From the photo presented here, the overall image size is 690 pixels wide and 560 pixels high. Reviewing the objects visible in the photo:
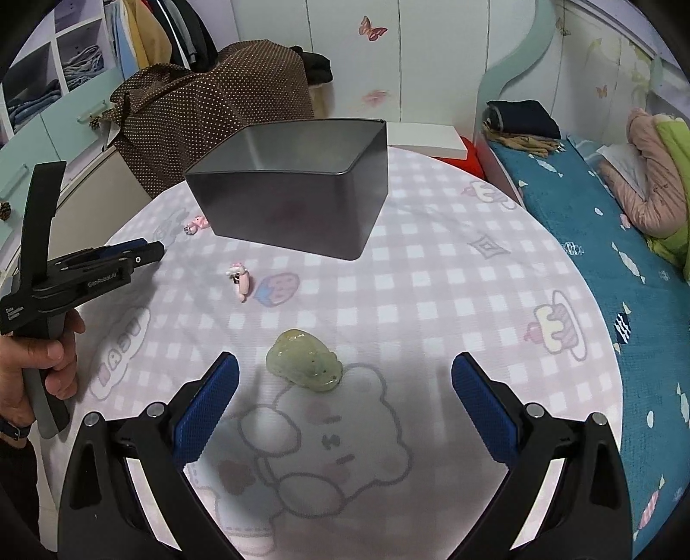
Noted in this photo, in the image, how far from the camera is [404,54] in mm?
840

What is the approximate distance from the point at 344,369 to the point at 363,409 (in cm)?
2.4

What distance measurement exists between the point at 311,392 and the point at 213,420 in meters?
0.062

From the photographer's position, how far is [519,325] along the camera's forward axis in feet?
0.454

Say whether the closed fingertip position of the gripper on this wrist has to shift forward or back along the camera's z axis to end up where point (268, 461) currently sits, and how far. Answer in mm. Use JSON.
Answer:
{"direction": "back", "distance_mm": 19}

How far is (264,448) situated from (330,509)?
4.7 cm

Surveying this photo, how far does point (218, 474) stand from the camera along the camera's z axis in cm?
10.5

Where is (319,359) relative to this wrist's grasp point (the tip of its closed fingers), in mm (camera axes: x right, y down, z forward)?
(-14, 5, 6)

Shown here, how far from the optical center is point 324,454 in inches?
4.39

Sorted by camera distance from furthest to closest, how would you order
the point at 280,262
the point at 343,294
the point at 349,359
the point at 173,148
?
1. the point at 173,148
2. the point at 280,262
3. the point at 343,294
4. the point at 349,359

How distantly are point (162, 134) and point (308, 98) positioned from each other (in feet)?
1.701

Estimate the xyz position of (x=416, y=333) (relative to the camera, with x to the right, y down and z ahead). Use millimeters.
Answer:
(41, 30, 147)

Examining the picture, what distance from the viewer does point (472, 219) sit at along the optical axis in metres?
0.199

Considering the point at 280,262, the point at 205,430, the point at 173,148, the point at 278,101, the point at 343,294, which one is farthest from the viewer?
the point at 278,101

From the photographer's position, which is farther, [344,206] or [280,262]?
[280,262]

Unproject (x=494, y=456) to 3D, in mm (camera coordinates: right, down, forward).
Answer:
(48, 56, 61)

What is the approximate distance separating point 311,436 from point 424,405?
0.195ft

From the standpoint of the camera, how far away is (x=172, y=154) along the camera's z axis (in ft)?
1.974

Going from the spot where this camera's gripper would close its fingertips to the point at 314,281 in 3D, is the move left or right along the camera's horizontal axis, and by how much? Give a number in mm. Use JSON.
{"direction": "left", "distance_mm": 21}

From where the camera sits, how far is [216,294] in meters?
0.181

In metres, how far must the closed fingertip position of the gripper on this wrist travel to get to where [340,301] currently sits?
0.044

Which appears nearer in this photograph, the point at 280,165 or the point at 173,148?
the point at 280,165

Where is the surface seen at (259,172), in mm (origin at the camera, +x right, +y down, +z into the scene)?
(-51, -66, 146)

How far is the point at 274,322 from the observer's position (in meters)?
0.162

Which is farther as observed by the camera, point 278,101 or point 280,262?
point 278,101

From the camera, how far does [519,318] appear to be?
0.141 metres

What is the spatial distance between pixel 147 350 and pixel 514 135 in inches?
48.36
